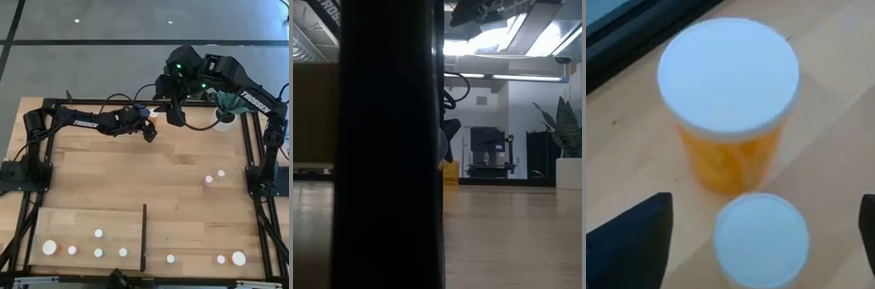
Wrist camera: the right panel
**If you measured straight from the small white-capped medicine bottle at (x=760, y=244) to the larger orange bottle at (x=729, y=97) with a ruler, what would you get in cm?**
~4.6 cm.

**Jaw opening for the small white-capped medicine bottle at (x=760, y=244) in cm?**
~2.7 cm.

